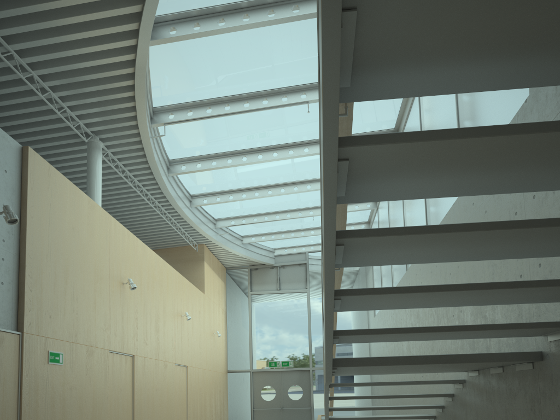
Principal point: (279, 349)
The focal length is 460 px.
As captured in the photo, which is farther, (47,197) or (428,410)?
(428,410)

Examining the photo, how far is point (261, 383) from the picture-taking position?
50.7 ft

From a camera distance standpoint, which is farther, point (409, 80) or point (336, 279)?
point (336, 279)

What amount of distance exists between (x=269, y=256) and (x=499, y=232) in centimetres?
1381

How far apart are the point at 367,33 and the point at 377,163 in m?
0.47

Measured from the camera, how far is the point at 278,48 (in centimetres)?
627

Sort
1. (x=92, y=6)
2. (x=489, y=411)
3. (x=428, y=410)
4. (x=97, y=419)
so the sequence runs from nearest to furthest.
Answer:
(x=489, y=411), (x=92, y=6), (x=97, y=419), (x=428, y=410)

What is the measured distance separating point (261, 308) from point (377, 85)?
46.5 ft

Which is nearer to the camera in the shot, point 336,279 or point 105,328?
point 336,279

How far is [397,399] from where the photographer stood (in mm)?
9884

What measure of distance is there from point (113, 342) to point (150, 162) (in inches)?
126

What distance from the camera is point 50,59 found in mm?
5497

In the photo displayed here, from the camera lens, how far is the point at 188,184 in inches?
400

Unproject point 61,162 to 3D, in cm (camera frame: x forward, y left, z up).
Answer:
(775, 364, 311)

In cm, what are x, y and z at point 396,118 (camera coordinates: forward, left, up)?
(834, -209, 413)

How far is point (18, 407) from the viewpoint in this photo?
480cm

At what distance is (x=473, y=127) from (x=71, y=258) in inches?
216

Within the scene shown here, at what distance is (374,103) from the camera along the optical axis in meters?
7.78

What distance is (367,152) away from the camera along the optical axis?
64.0 inches

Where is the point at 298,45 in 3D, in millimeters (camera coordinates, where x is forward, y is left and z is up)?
(6259, -247, 4088)

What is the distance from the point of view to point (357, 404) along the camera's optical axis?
1505 cm

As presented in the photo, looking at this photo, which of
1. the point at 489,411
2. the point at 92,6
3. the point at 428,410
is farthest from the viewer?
the point at 428,410

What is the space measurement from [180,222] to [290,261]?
210 inches
